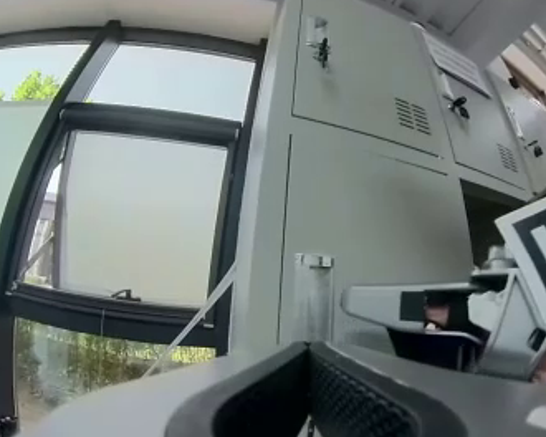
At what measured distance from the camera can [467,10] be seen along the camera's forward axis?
3.583 feet

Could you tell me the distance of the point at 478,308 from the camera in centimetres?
10.5

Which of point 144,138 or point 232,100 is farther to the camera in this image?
point 232,100

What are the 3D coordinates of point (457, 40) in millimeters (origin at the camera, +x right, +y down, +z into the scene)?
(1242, -1283, 1245)

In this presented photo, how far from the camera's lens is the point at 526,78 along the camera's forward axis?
297.4 centimetres

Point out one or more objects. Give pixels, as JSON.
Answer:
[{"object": "window", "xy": [119, 235]}]

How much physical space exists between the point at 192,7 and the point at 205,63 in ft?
1.099

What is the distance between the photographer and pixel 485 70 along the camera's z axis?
53.2 centimetres

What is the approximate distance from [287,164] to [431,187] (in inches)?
8.61

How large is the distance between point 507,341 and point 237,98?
143.0 cm

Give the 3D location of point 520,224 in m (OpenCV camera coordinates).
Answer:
(0.135, 0.003, 0.098)

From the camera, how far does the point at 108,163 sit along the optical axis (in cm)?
108.7

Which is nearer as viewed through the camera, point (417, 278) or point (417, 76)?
point (417, 278)

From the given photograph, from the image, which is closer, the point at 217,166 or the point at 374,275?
the point at 374,275

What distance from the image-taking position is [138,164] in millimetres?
1108

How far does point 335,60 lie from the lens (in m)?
0.366

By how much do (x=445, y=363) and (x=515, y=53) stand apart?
18.577ft

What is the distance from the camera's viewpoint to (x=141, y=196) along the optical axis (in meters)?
1.074
